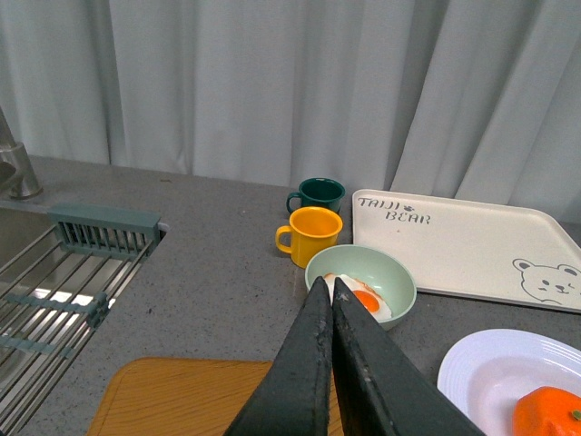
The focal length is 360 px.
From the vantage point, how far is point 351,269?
1.646 feet

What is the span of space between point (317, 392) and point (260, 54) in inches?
25.19

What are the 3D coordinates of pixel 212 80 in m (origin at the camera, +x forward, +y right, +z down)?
(0.653, -0.139, -0.258)

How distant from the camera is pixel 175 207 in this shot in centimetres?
67.0

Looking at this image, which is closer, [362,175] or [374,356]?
[374,356]

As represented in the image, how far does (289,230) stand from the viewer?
0.523 meters

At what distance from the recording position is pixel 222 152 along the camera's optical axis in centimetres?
73.2

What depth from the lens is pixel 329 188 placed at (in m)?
0.630

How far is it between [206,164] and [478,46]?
1.746ft

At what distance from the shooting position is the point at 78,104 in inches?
28.28

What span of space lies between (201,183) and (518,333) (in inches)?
23.54

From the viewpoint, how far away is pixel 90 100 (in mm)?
713

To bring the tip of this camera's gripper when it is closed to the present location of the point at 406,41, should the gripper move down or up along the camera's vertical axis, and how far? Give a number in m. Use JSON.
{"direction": "up", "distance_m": 0.309}

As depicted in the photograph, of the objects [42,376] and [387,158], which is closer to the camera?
[42,376]

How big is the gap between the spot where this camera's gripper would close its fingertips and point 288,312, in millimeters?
377

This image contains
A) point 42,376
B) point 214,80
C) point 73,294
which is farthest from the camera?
point 214,80

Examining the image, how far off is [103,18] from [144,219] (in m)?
0.365

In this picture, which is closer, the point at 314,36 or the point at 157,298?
the point at 157,298

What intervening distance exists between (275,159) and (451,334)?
444mm

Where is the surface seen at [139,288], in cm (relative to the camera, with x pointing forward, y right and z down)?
(49.0, -20.5, 8.8)

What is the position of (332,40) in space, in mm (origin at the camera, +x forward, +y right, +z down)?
(592, 70, -300)

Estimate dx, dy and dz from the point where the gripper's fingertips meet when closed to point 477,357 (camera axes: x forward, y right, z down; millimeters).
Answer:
(290, 196, 125)

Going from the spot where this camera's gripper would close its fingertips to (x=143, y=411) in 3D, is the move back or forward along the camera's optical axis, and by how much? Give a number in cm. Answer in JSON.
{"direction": "forward", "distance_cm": 23.6}

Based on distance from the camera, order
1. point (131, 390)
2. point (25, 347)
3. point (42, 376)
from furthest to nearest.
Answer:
point (25, 347) > point (42, 376) > point (131, 390)

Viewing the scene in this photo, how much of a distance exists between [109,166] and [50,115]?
148mm

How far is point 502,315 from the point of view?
489 millimetres

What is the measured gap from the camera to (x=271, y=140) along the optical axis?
699 millimetres
